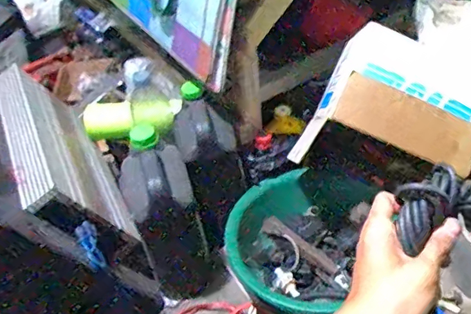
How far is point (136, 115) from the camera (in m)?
0.978
